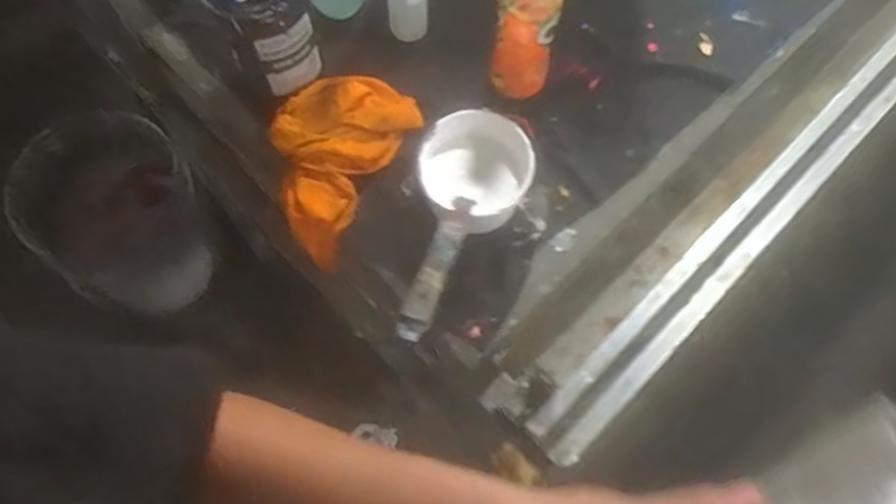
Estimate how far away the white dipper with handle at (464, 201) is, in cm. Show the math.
Edge pixels: (522, 128), (396, 333)
True span ≈ 21.7 cm
Span in pixels = √((522 - 396)² + (333 - 128)²) = 241 px
Focal length ≈ 710 px
Depth = focal length · true span / span in pixels = 710 · 21.7 / 241 = 63.9 cm
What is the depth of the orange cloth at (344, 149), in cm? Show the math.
Edge pixels: (411, 96), (311, 258)
True span ≈ 21.2 cm
Span in pixels = √((411 - 311)² + (258 - 96)²) = 190 px
Depth = focal length · true span / span in pixels = 710 · 21.2 / 190 = 79.2 cm
